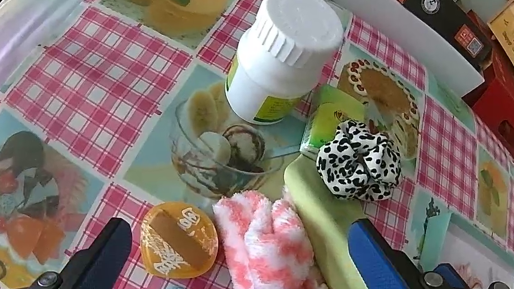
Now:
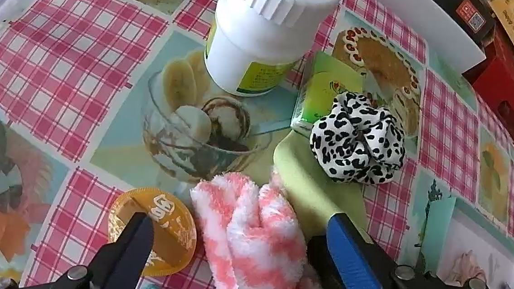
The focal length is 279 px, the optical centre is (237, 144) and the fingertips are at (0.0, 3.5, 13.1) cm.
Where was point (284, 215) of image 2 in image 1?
[292, 224]
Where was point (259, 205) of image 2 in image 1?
[272, 217]
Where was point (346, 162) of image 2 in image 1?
[347, 181]
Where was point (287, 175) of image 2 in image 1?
[296, 192]
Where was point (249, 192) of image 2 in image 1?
[264, 207]
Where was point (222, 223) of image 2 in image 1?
[240, 233]
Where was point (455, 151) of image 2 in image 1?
[453, 171]
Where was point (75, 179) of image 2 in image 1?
[110, 193]
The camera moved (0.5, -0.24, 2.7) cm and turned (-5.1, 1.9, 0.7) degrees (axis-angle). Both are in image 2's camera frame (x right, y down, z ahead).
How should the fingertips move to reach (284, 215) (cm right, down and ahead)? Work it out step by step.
Match in image 1: (292, 224)
Lens distortion: small
With the camera's turn undone = (292, 224) rotated by (5.1, -1.9, -0.7) degrees = (282, 197)
Shift in y = 197 - 215 = -18 px
Pixels from centre = 197 - 144 = 53 px
Depth = (focal length · move down - pixels from centre · move ahead) / shift = (279 · (-0.24) - 53 · 2.7) / (-18) = (-66.96 - 143.1) / (-18) = -210.06 / (-18) = 11.7 cm
Right of the camera = (x - centre x) · depth / focal length = (284 - 237) · 11.7 / 279 = 2.0 cm
Down from the camera = (y - centre y) · depth / focal length = (215 - 144) · 11.7 / 279 = 3.0 cm
Offset = (right, down, depth) - fingertips = (2.0, 3.0, 11.7) - (0.0, 3.5, 13.1) = (2.0, -0.5, -1.4) cm
Between the fingers? maybe
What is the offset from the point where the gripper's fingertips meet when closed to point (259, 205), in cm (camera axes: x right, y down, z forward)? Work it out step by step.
Match in image 1: (272, 217)
Lens distortion: too large to triangulate
Depth by eye ≈ 13.8 cm
Right of the camera = (x - centre x) · depth / focal length = (259 - 237) · 13.8 / 279 = 1.1 cm
Down from the camera = (y - centre y) · depth / focal length = (205 - 144) · 13.8 / 279 = 3.0 cm
Offset = (right, down, depth) - fingertips = (1.1, 3.0, 13.8) - (0.0, 3.5, 13.1) = (1.1, -0.5, 0.7) cm
Between the fingers? maybe
